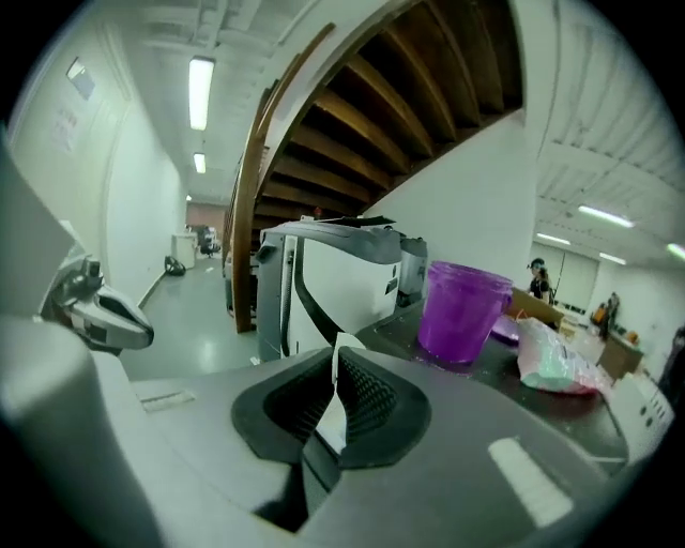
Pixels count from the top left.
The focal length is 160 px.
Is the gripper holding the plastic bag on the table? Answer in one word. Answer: No
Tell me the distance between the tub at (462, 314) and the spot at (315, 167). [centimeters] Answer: 146.8
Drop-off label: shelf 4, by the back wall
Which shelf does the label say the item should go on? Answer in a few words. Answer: Shelf 4
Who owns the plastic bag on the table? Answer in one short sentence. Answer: I can't tell from the photo who owns the bag.
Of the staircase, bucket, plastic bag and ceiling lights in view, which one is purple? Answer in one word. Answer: Bucket
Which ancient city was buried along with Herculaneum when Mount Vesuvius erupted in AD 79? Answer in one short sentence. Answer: Pompeii was buried in that eruption.
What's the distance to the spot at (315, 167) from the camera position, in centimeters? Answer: 125.4
